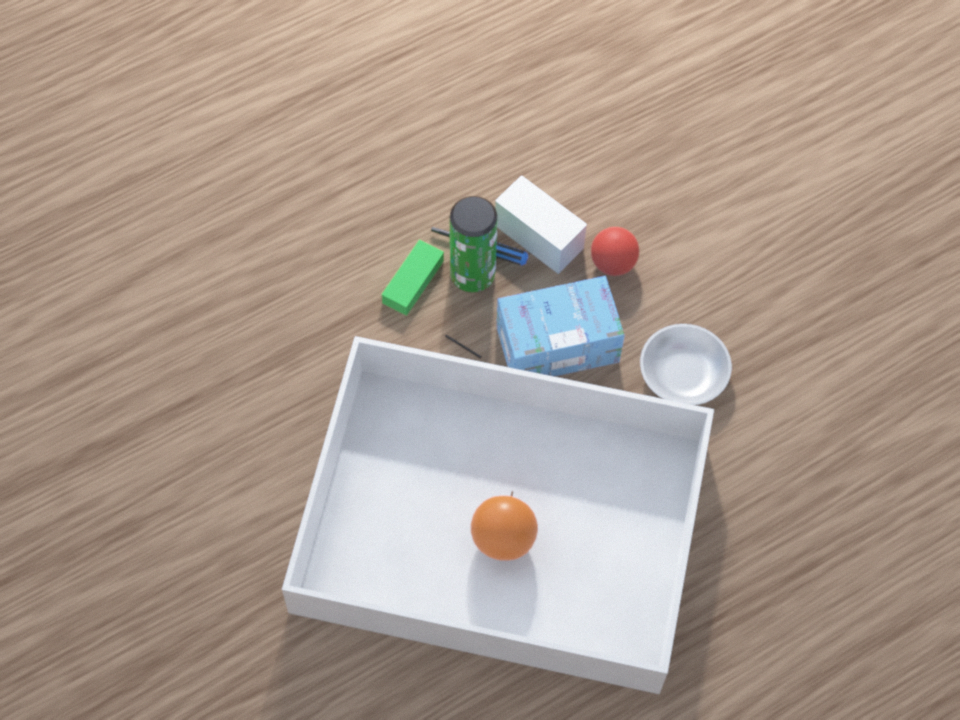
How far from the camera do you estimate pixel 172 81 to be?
2123mm

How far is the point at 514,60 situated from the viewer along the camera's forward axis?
2144mm

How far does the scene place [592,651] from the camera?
179.5 centimetres

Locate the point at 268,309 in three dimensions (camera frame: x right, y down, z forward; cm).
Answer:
(-24.5, -5.9, 197.9)

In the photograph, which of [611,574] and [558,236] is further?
[558,236]

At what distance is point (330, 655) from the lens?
1.793 meters

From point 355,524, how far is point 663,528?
1.100 ft

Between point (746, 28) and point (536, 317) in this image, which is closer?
point (536, 317)

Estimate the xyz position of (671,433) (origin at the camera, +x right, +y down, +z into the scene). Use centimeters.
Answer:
(21.4, 8.2, 190.7)

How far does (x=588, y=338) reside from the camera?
1.890 metres

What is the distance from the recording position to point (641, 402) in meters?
1.855

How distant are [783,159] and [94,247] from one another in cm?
83.5

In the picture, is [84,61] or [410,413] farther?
[84,61]

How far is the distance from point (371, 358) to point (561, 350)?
0.212 metres

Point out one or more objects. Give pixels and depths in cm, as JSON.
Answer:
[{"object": "block", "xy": [412, 277], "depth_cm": 197.6}]

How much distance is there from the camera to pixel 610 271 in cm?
197.3

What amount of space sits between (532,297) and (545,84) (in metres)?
0.348

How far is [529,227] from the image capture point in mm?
1972
